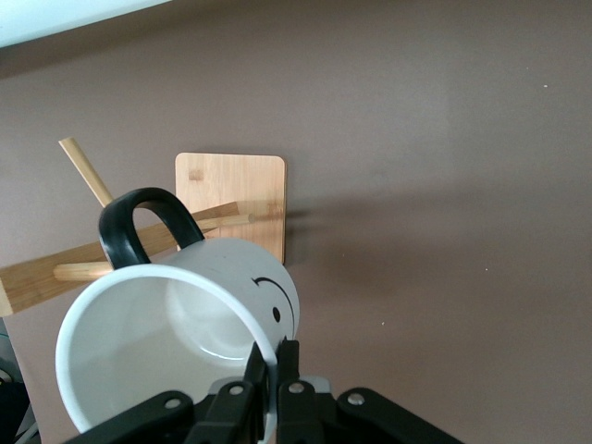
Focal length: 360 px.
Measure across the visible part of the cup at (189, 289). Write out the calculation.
Actual span ≈ 10.8 cm
Opposite edges: (62, 323), (282, 265)
Span in the image = √((282 - 62)² + (323 - 265)²) = 228 px
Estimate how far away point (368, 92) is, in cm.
45.0
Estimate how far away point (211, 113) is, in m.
0.50
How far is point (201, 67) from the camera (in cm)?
48.8
